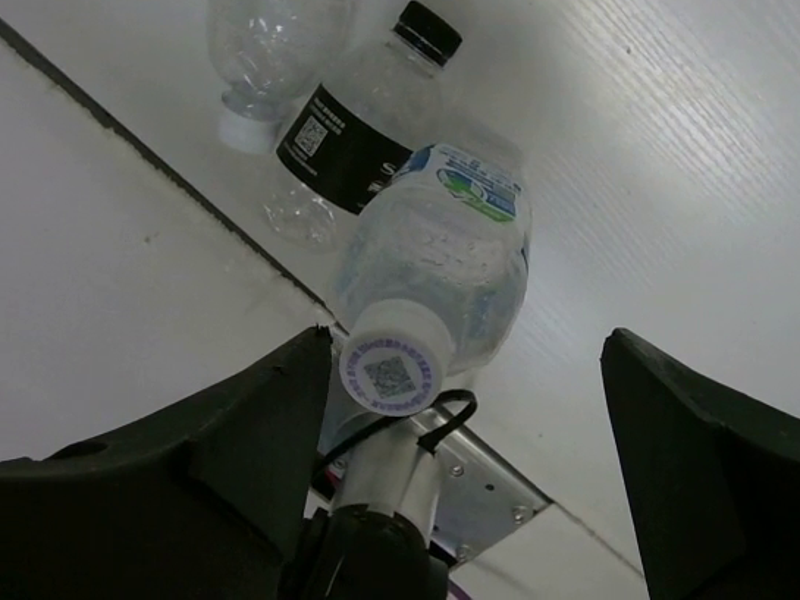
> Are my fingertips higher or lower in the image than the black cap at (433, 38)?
The fingertips are lower in the image.
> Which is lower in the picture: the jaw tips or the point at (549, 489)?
The point at (549, 489) is lower in the picture.
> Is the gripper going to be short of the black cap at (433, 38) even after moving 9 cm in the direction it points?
yes
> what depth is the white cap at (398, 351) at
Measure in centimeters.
15.5 cm, roughly.
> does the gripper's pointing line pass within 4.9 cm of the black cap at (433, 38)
yes
